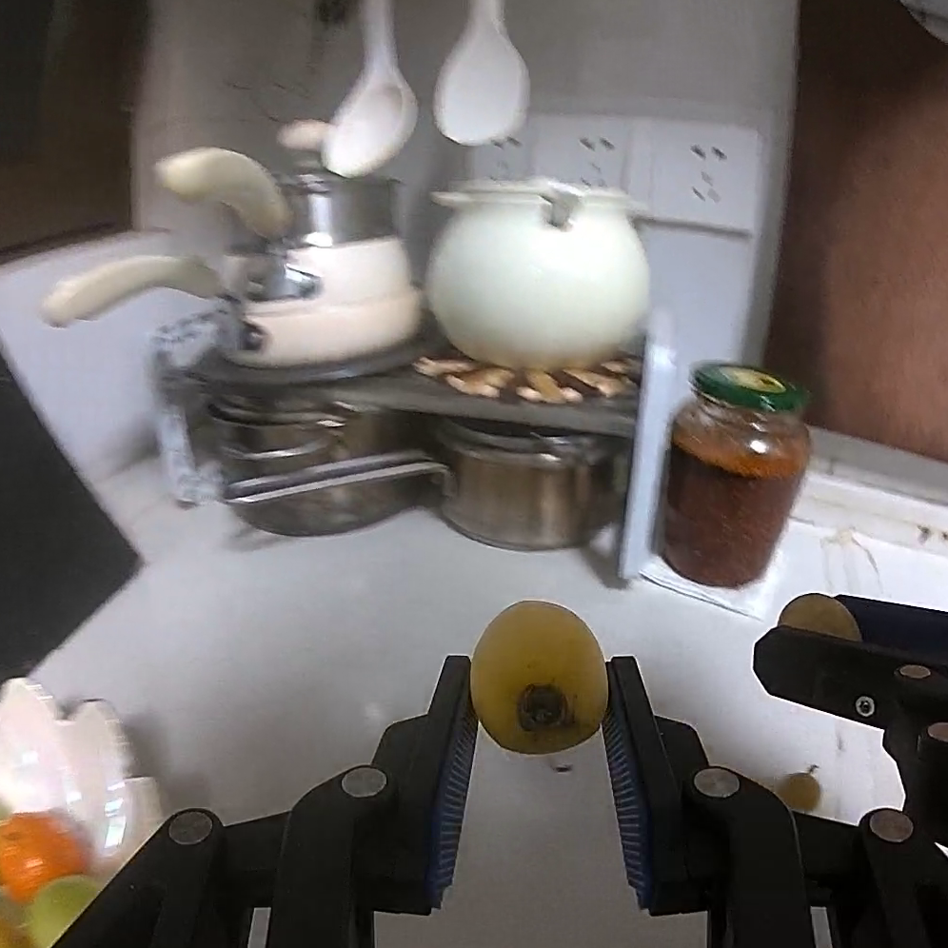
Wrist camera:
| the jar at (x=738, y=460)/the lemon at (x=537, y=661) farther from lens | the jar |
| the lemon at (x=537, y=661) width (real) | 1.0 inches |
